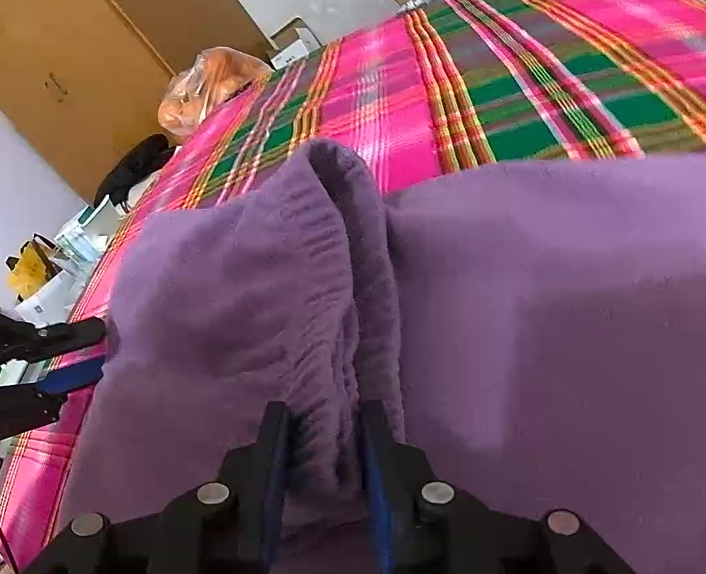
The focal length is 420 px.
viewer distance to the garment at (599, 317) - 11 cm
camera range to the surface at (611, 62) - 21 cm
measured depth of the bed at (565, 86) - 22 cm
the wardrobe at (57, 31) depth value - 82 cm
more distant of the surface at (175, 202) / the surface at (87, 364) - The surface at (175, 202)
